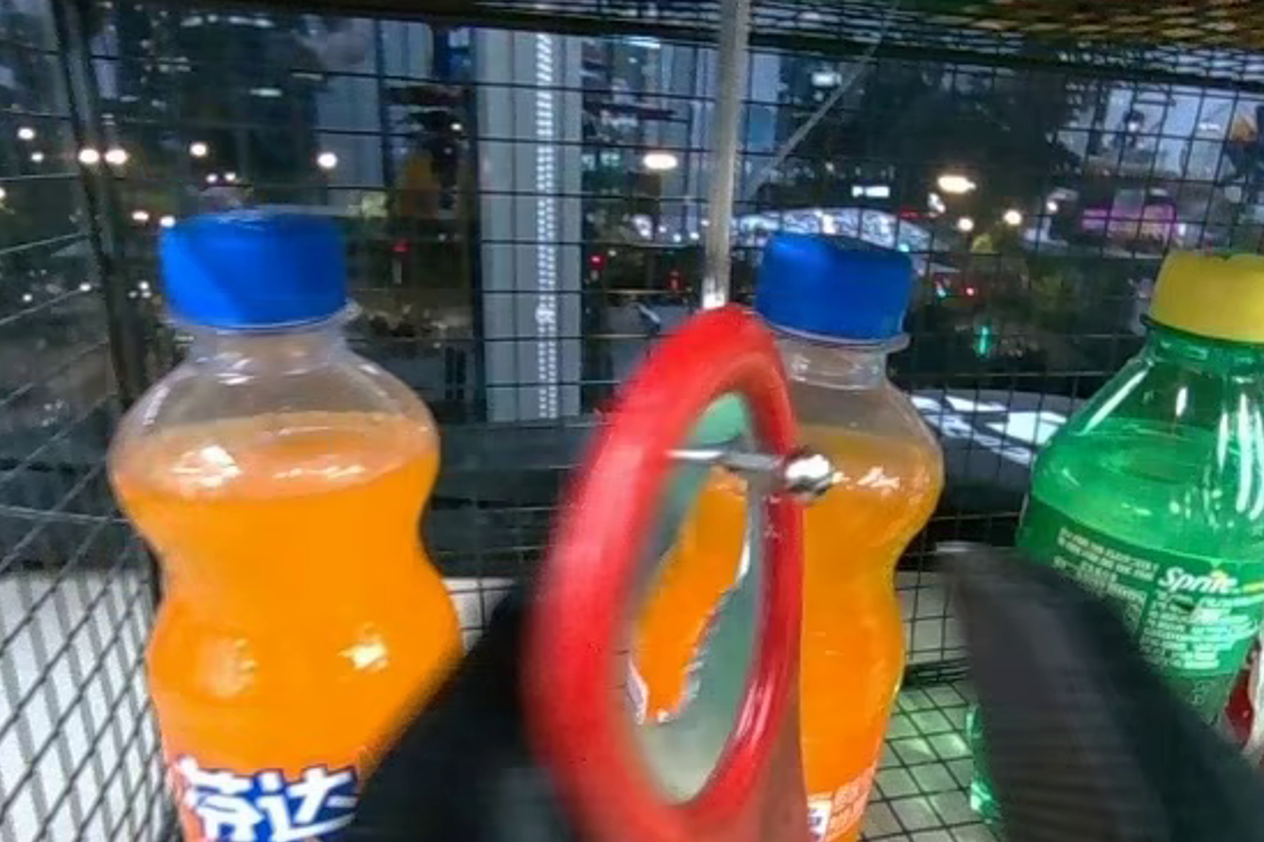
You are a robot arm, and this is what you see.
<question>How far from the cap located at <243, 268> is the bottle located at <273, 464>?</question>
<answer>Approximately 0.033 metres.</answer>
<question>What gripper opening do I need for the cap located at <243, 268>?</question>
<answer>Approximately 0.020 metres.</answer>
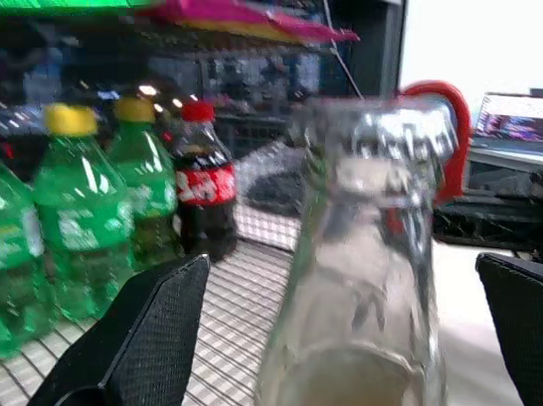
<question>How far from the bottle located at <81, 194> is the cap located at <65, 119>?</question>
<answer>Approximately 0.049 metres.</answer>
